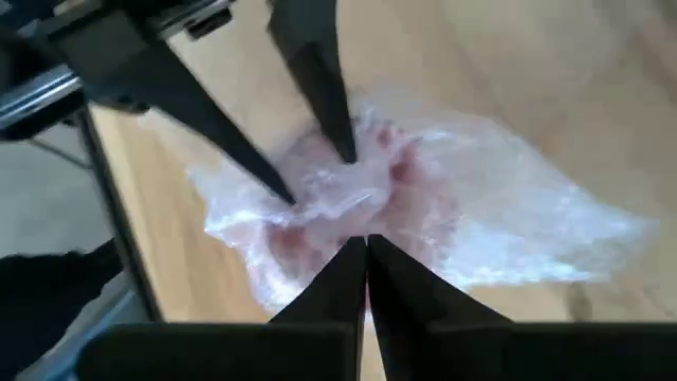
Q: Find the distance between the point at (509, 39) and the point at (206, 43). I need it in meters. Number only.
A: 0.25
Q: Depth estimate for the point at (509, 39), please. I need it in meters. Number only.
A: 0.26
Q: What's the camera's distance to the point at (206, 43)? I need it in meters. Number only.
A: 0.30
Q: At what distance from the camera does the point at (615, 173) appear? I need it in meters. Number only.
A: 0.23
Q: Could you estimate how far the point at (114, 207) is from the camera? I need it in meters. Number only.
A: 0.30
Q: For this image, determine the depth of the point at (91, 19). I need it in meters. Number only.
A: 0.10
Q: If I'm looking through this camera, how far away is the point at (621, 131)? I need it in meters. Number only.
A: 0.24
